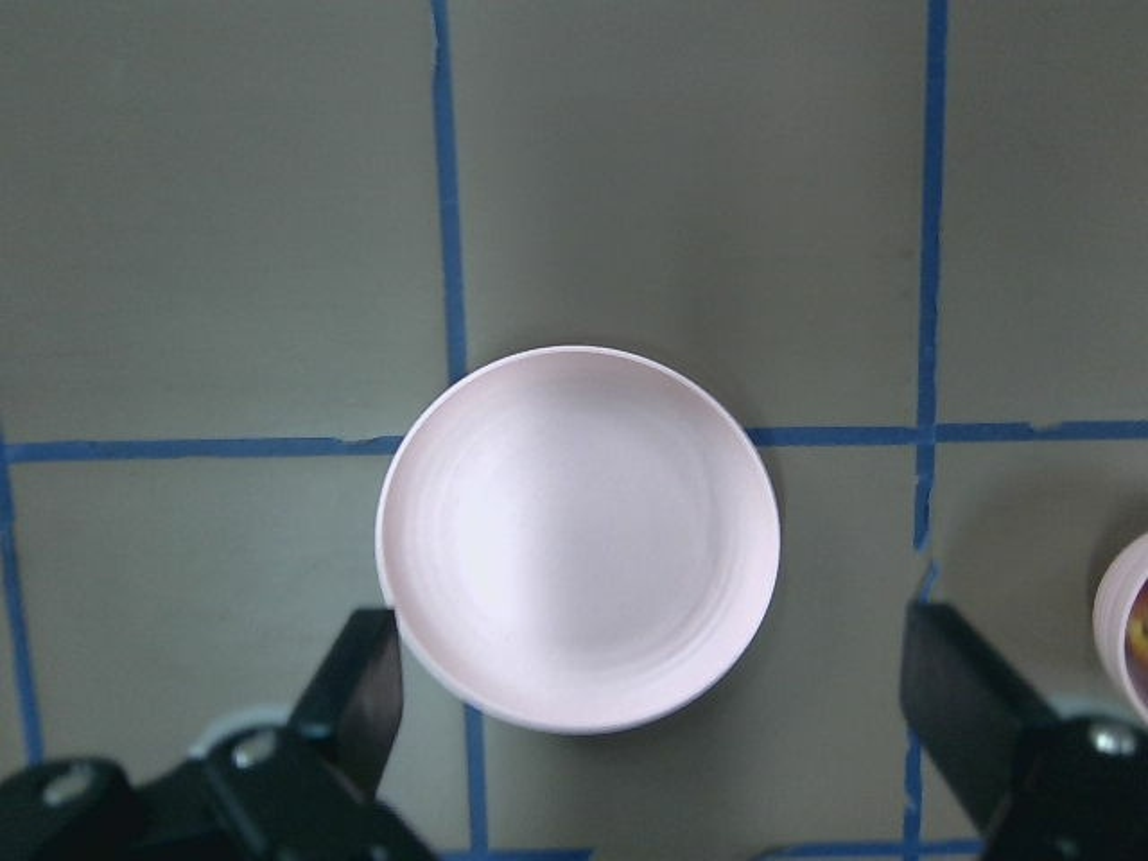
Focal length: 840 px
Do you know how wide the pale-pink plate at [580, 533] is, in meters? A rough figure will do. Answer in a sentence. To fit around the pale-pink plate at [580, 533], the fingers should spread 0.20 meters.
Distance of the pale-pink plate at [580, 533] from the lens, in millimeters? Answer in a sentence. The range from the camera to the pale-pink plate at [580, 533] is 434 millimeters.
